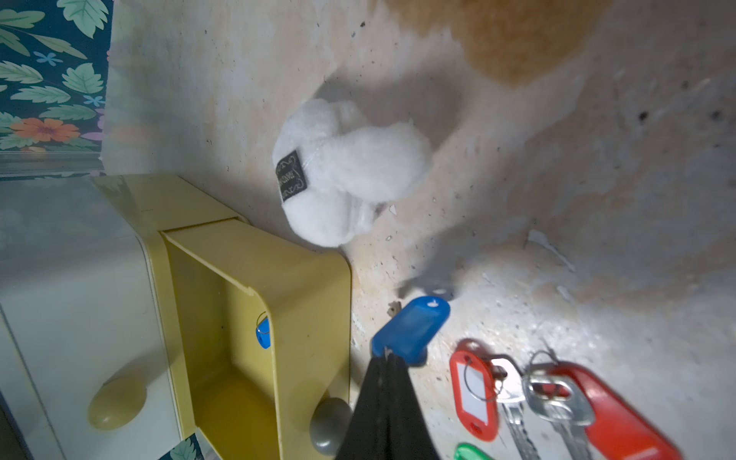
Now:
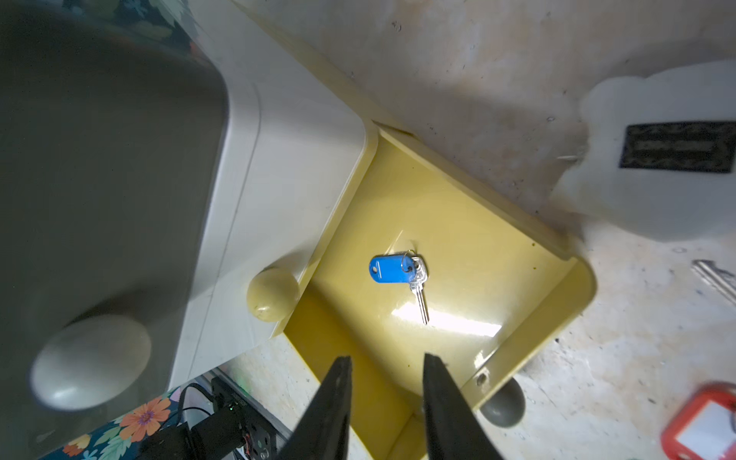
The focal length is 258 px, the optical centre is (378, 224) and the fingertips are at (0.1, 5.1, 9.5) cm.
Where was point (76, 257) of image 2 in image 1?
out of view
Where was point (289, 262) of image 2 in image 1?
[135, 368]
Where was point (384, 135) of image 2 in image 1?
[169, 239]
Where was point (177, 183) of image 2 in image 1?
out of view
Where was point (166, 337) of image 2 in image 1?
out of view
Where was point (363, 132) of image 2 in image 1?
[141, 246]
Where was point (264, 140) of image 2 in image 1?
[11, 300]
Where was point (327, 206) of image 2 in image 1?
[144, 311]
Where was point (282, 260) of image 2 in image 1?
[124, 369]
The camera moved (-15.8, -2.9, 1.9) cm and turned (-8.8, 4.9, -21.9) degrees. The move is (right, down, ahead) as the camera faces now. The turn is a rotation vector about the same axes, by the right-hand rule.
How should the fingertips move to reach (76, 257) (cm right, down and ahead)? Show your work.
Match in image 1: out of view, so can't triangulate
Depth ≈ 8.0 cm
Right of the camera = (x - centre x) × depth / focal length = (76 - 378) × 8.0 / 258 = -9.4 cm
Down from the camera = (y - centre y) × depth / focal length = (257 - 224) × 8.0 / 258 = 1.0 cm
Offset = (right, down, depth) - fingertips = (-9.4, 1.0, 8.0) - (0.1, 5.1, 9.5) = (-9.5, -4.1, -1.5) cm
Between the fingers? no
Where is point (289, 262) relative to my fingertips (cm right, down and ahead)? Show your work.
Match in image 1: (135, 368)
Lens distortion: small
Without the rotation = (135, 368) rotated by (8.8, -4.9, 21.9) degrees = (71, 225)
Parallax in x = 71 - 289 = -218 px
Pixels from centre = 71 - 378 = -307 px
Depth = (focal length × move right - pixels from centre × move ahead) / parallax = (258 × (-15.8) - (-307) × 1.9) / (-218) = (-4076.4 - (-583.3)) / (-218) = -3493.1 / (-218) = 16.0 cm
Right of the camera ≈ -5.6 cm
Down from the camera ≈ 2.2 cm
Offset = (right, down, depth) - fingertips = (-5.6, 2.2, 16.0) - (0.1, 5.1, 9.5) = (-5.7, -2.9, 6.5) cm
Between the fingers? no
